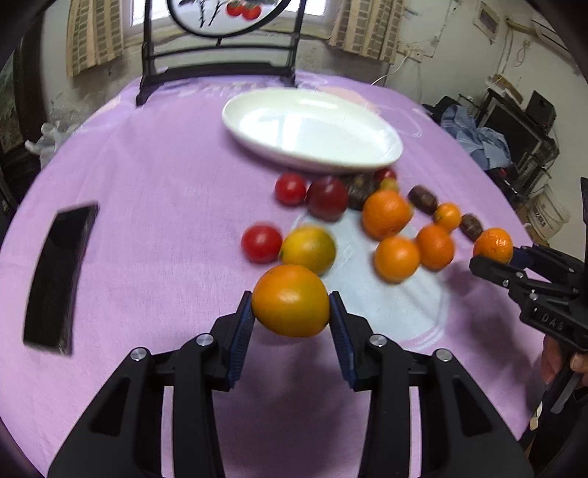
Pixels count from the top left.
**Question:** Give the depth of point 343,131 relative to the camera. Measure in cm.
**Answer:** ~32.0 cm

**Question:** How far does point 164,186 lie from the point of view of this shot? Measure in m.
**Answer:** ~0.202 m

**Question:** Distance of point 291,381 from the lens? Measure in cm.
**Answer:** ~12.4 cm

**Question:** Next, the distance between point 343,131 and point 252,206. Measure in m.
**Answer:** ~0.218 m

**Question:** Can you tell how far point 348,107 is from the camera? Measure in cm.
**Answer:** ~34.6 cm

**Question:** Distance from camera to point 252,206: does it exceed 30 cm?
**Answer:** Nope

